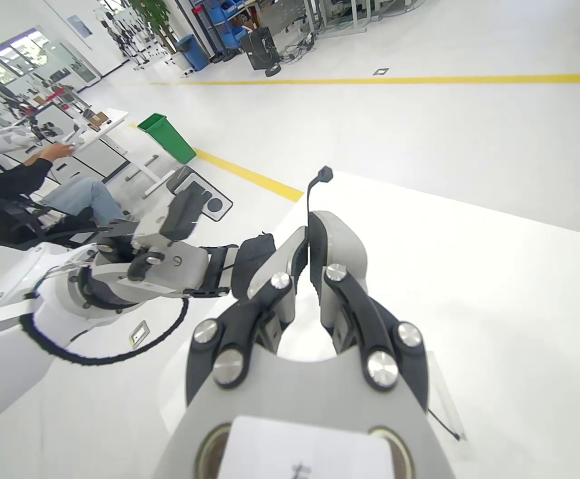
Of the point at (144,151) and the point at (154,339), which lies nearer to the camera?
The point at (154,339) is closest.
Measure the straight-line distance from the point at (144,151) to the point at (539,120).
I get 4.07 meters.
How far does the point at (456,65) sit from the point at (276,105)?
1.78 meters or so.
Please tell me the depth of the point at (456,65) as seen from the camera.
Looks like 1.71 meters.
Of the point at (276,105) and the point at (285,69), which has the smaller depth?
I'd say the point at (276,105).
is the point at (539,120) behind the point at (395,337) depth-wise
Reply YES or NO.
YES
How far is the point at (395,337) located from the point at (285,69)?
roughly 3.70 meters
